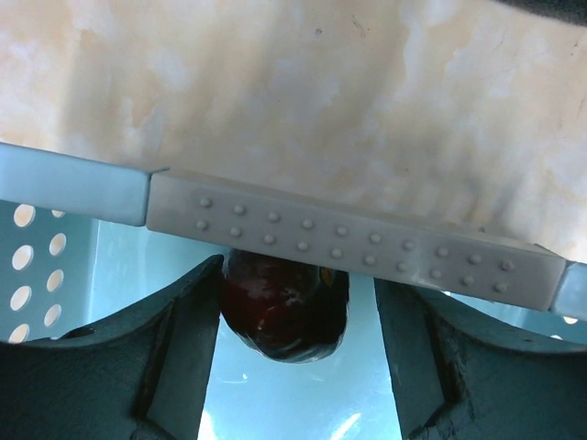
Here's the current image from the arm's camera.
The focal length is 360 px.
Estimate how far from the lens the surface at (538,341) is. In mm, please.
66mm.
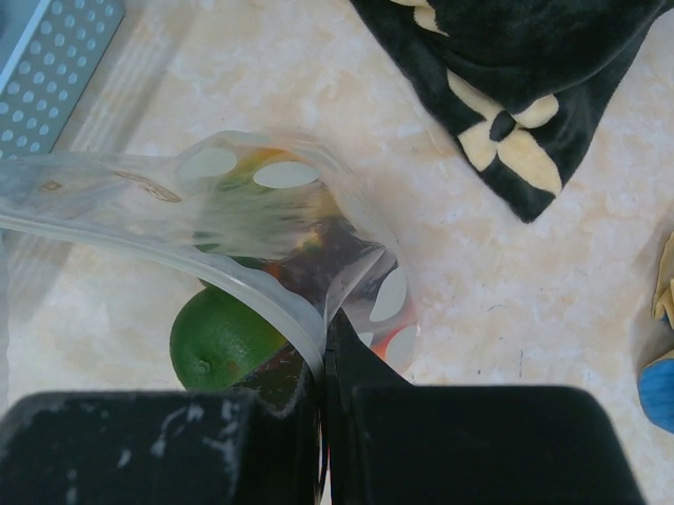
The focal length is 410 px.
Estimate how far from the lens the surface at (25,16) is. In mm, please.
249mm.
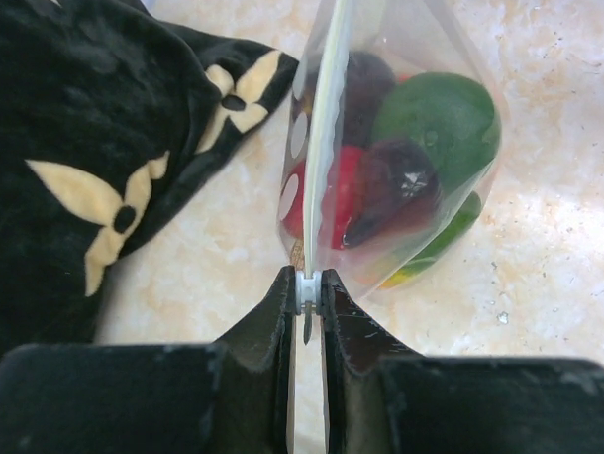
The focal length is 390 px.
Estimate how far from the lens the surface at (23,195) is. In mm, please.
301mm.
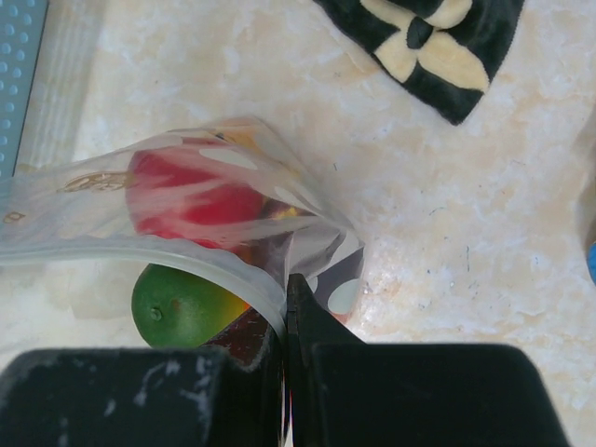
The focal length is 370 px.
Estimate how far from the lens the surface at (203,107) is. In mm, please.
331mm.
